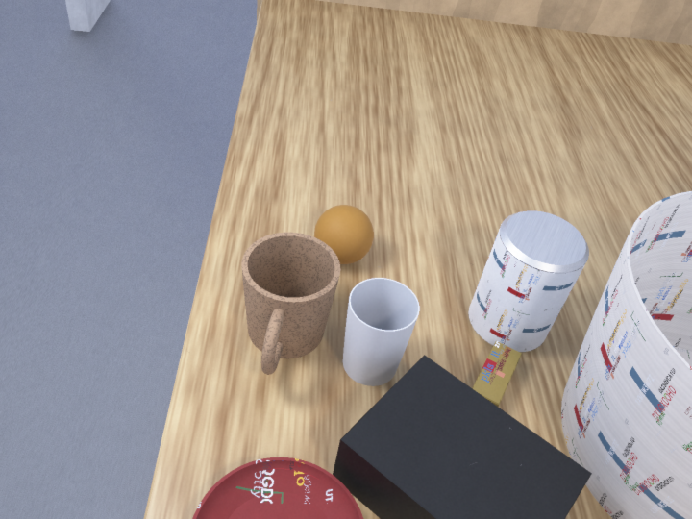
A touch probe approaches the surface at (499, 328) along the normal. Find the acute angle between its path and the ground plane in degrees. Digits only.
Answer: 0
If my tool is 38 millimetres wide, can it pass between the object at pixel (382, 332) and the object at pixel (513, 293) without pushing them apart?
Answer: Yep.
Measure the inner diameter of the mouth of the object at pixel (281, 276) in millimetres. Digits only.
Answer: 69
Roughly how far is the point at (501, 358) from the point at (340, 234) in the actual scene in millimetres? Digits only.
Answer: 180
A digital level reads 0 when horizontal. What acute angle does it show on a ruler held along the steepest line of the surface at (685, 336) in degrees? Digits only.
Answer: 83
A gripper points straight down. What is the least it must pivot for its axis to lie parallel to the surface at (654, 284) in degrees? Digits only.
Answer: 6
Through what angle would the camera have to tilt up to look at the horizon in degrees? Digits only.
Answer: 44
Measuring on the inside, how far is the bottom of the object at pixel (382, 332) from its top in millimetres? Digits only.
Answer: 74
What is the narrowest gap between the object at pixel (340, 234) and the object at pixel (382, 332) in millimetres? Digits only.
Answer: 78
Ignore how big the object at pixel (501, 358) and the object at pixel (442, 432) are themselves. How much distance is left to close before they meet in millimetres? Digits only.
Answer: 28
